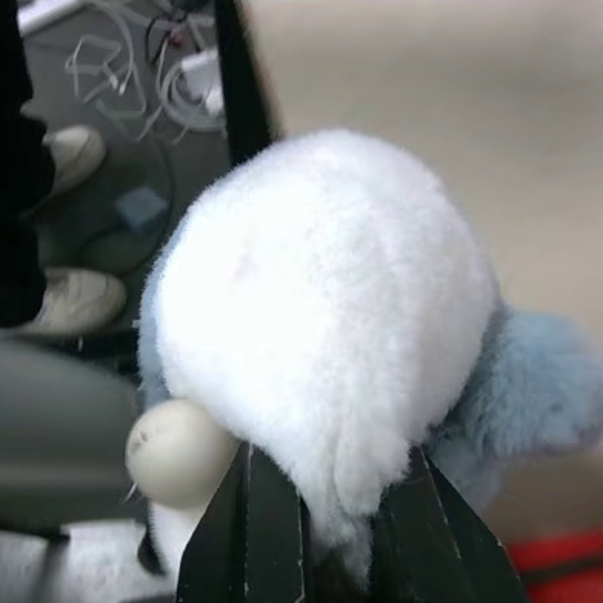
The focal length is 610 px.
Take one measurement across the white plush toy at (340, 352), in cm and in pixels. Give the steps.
Actual size ≈ 6.0 cm
Opposite edges: (137, 483), (488, 258)
Size in pixels = √((488 − 137)² + (483 − 258)²) = 417 px
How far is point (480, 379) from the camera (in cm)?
8.8
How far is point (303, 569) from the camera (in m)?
0.064
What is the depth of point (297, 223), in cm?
7.7
